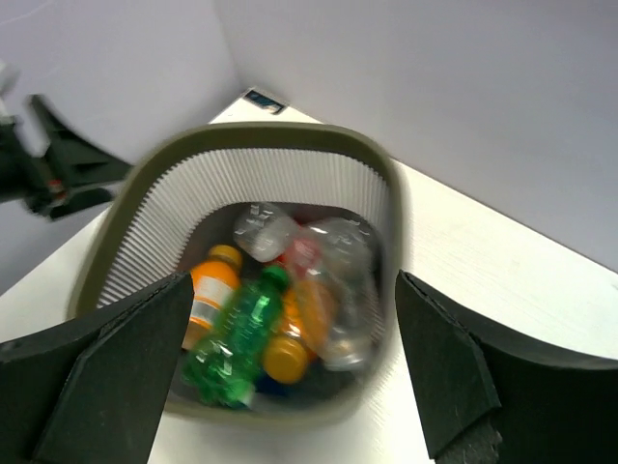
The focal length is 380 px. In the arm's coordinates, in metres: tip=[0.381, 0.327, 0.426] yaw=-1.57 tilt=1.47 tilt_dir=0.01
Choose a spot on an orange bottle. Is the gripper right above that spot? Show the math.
Orange bottle: at (215, 275)
Where the gripper would land: (346, 421)
Error right in the image ~ -0.124 m
Error up in the image ~ 0.119 m
Image right, in the arm's axes = (cos(yaw), sin(yaw)) = (cos(-1.57), sin(-1.57)) = (0.001, -1.000)
Image up, in the arm's axes = (-sin(yaw), cos(yaw)) = (1.000, 0.001)
Move = error right * image right + error up * image up = -0.124 * (0.001, -1.000) + 0.119 * (1.000, 0.001) = (0.119, 0.124) m
Goal = tip + move = (0.381, 0.327) + (0.119, 0.124) = (0.500, 0.451) m
Length of the move = sqrt(0.119**2 + 0.124**2) = 0.172 m
Lined up (within 0.02 m)? 0.172 >= 0.02, so no
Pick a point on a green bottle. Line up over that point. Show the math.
Green bottle: at (224, 362)
Where the gripper would land: (346, 421)
Error right in the image ~ -0.093 m
Error up in the image ~ 0.020 m
Image right, in the arm's axes = (cos(yaw), sin(yaw)) = (cos(-1.57), sin(-1.57)) = (0.001, -1.000)
Image up, in the arm's axes = (-sin(yaw), cos(yaw)) = (1.000, 0.001)
Move = error right * image right + error up * image up = -0.093 * (0.001, -1.000) + 0.020 * (1.000, 0.001) = (0.020, 0.093) m
Goal = tip + move = (0.381, 0.327) + (0.020, 0.093) = (0.401, 0.420) m
Length of the move = sqrt(0.020**2 + 0.093**2) = 0.095 m
Lined up to begin with (within 0.02 m)? 0.095 >= 0.02, so no
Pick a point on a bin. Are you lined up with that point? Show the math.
Bin: at (177, 207)
Where the gripper would land: (346, 421)
Error right in the image ~ -0.154 m
Error up in the image ~ 0.172 m
Image right, in the arm's axes = (cos(yaw), sin(yaw)) = (cos(-1.57), sin(-1.57)) = (0.001, -1.000)
Image up, in the arm's axes = (-sin(yaw), cos(yaw)) = (1.000, 0.001)
Move = error right * image right + error up * image up = -0.154 * (0.001, -1.000) + 0.172 * (1.000, 0.001) = (0.172, 0.154) m
Goal = tip + move = (0.381, 0.327) + (0.172, 0.154) = (0.553, 0.481) m
Length of the move = sqrt(0.172**2 + 0.154**2) = 0.231 m
Lined up (within 0.02 m)? 0.231 >= 0.02, so no
